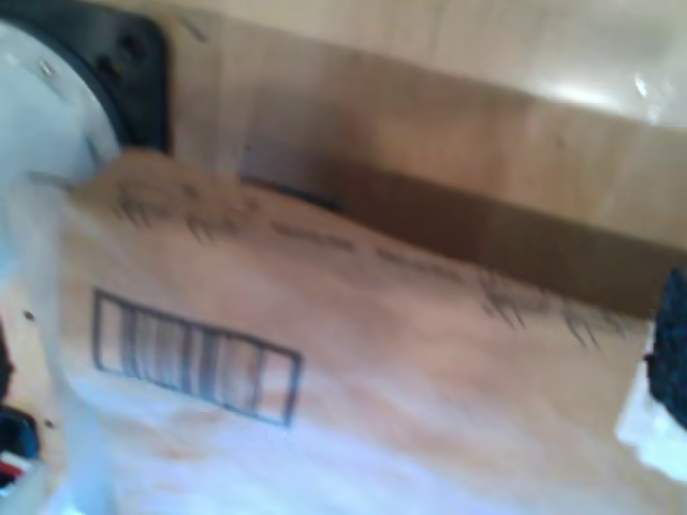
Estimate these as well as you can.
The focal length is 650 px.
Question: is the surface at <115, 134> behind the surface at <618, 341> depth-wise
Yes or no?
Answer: yes

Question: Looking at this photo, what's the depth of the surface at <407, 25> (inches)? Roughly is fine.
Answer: 10

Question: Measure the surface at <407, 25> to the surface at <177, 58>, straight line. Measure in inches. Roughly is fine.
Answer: 4

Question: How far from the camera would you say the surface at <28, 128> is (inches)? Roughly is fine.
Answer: 11

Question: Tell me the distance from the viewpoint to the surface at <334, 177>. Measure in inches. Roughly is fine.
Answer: 11

